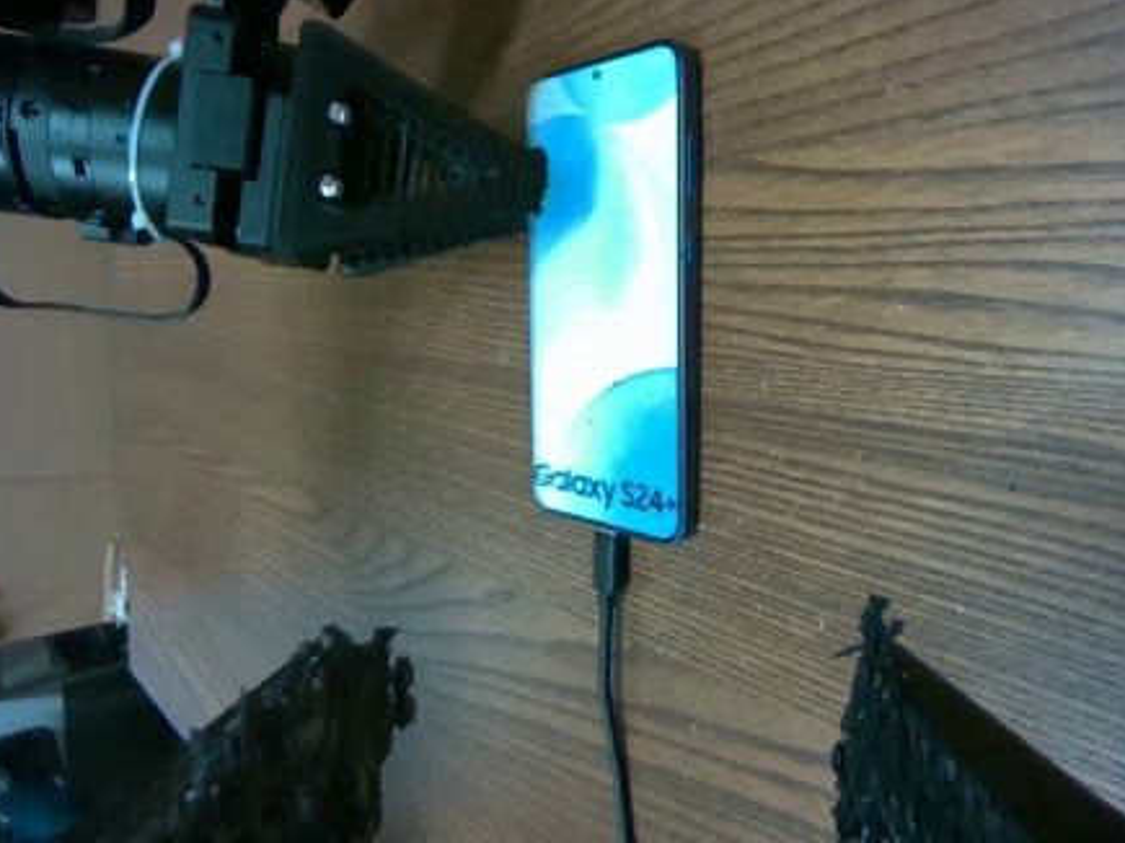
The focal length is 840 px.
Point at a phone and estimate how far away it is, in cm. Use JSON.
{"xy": [614, 107], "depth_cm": 27.4}
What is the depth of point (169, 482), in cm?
69.6
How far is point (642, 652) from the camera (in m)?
0.291
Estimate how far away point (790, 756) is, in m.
0.248
